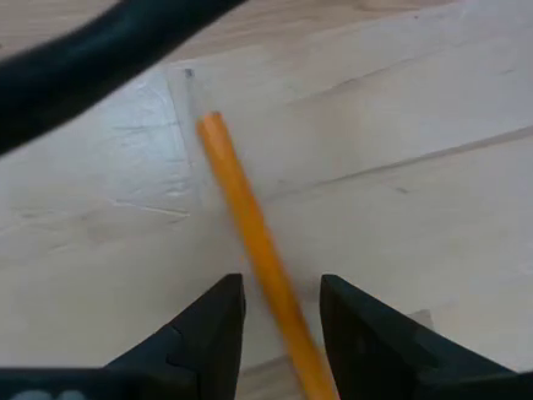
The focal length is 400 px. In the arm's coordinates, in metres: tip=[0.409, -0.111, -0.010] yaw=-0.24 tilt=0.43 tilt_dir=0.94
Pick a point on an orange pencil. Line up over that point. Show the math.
Orange pencil: pixel (256, 263)
Going straight down, the gripper lands at: (283, 294)
Offset right in the picture ≈ -0.008 m
Offset up in the picture ≈ 0.008 m
Picture right, in the arm's axes = (cos(yaw), sin(yaw)) = (cos(-0.24), sin(-0.24)) = (0.971, -0.238)
Picture up, in the arm's axes = (-sin(yaw), cos(yaw)) = (0.238, 0.971)
Move = offset right × picture right + offset up × picture up = -0.008 × (0.971, -0.238) + 0.008 × (0.238, 0.971) = (-0.006, 0.010) m
Target = tip + move = (0.409, -0.111) + (-0.006, 0.010) = (0.403, -0.101) m
Length of the move = √((-0.006)² + 0.010²) = 0.012 m
Already lined up (within 0.02 m)? 0.012 < 0.02, so yes
